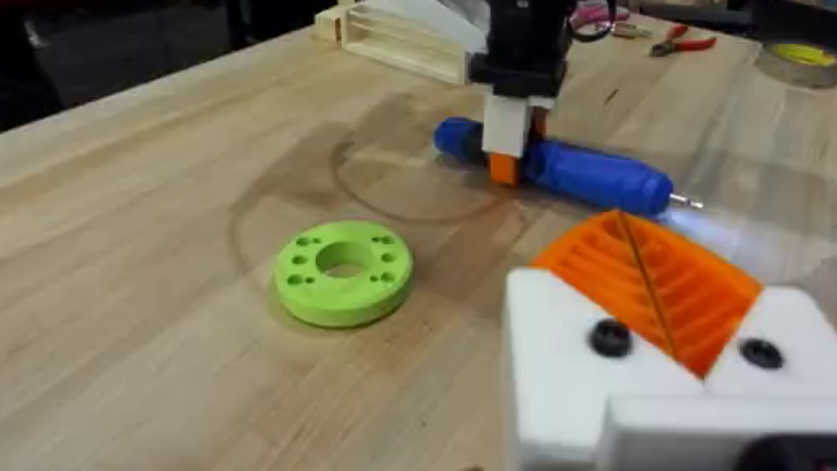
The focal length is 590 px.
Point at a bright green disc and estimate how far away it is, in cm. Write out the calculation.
Location: (345, 261)
Opposite edges: (274, 274), (410, 274)
Size in the image = 410 - 274 = 136 px
Real size ≈ 8.5 cm
Depth = focal length × real size / size in the image = 590 × 8.5 / 136 = 36.9 cm
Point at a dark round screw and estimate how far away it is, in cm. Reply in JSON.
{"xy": [611, 335], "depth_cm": 11.5}
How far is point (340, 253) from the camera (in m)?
0.41
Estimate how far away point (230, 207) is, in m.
0.46
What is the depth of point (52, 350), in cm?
33.7
